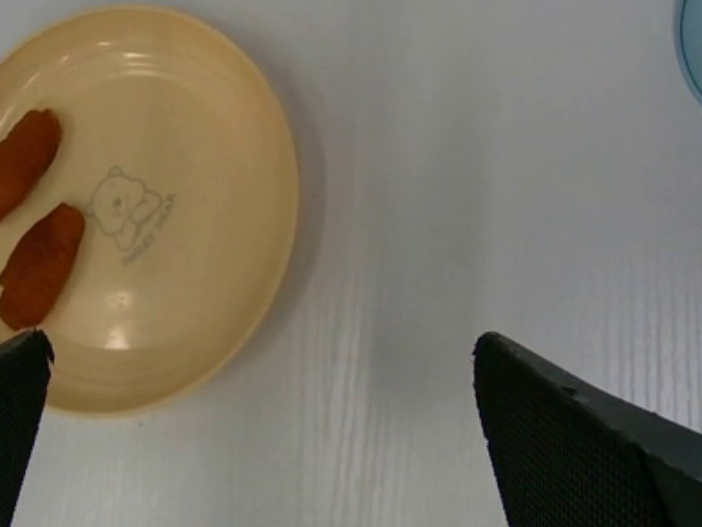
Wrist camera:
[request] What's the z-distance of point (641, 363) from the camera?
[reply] 29.8 centimeters
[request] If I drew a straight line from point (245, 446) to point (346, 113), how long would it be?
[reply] 16.2 centimeters
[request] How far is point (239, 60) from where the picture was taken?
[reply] 31.6 centimeters
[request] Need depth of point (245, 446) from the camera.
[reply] 32.7 centimeters
